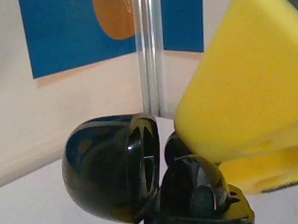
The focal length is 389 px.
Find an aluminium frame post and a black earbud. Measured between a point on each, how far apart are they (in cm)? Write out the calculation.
Aluminium frame post: at (143, 15), depth ≈ 77.6 cm
Black earbud: at (192, 186), depth ≈ 6.9 cm
Gap across the image ≈ 26.0 cm
Depth gap = 77.6 - 6.9 = 70.7 cm
Total distance = √(gap across the image² + depth gap²) = √(26.0² + 70.7²) = 75.3 cm
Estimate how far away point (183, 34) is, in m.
0.771
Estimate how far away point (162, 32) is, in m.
0.794
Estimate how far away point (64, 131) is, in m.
0.672
